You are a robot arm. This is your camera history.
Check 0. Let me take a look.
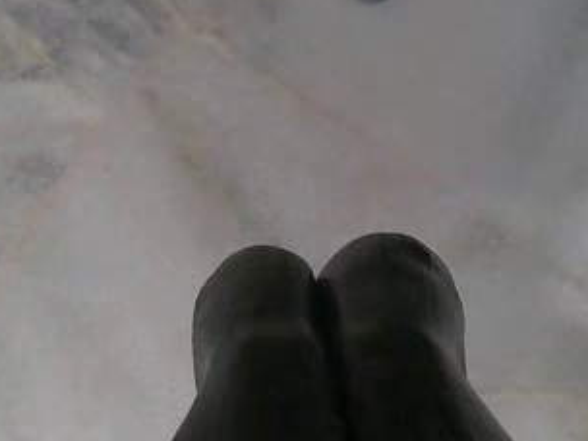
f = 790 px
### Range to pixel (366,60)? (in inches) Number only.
23.8

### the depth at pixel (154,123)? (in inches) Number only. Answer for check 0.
24.4

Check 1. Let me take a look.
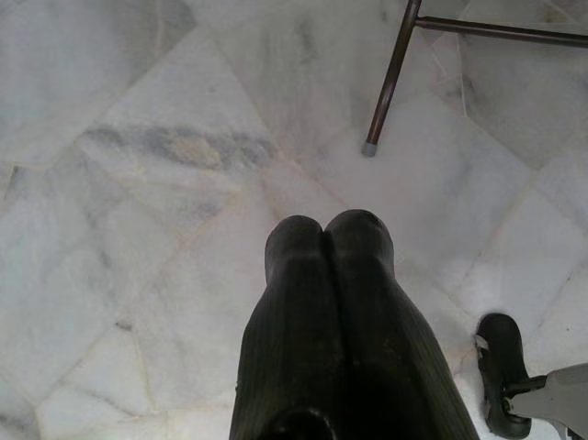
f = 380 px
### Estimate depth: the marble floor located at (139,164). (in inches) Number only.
26.2

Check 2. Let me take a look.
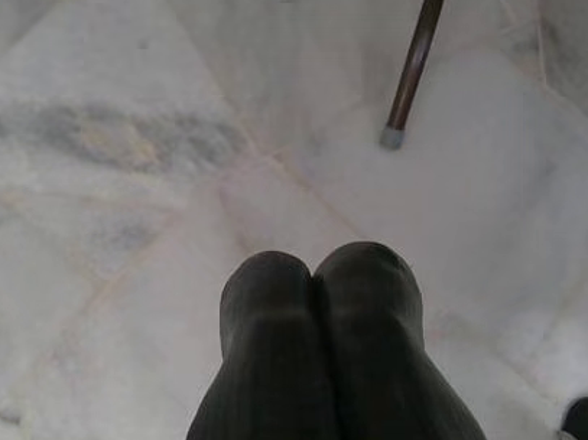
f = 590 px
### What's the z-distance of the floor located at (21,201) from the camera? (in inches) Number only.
25.8

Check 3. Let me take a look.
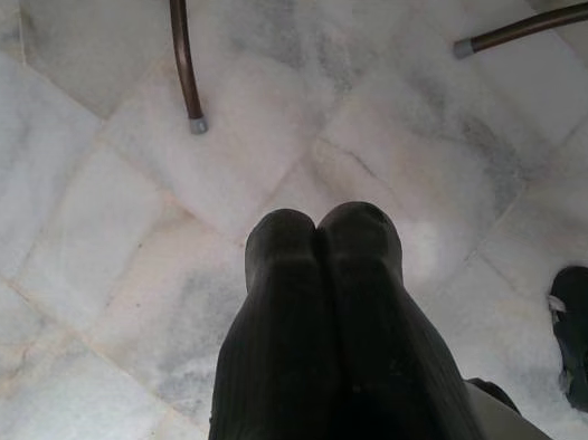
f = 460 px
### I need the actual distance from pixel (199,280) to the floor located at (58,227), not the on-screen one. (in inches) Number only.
8.4

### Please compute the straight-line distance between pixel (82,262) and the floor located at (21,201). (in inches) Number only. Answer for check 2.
4.0

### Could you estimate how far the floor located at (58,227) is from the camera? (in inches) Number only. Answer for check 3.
24.9

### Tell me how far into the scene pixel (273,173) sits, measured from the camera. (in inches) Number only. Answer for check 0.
23.9

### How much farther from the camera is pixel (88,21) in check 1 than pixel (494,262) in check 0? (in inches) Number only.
5.6

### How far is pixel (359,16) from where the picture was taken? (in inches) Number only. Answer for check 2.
26.5

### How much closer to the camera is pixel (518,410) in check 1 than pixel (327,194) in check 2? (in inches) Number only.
5.3

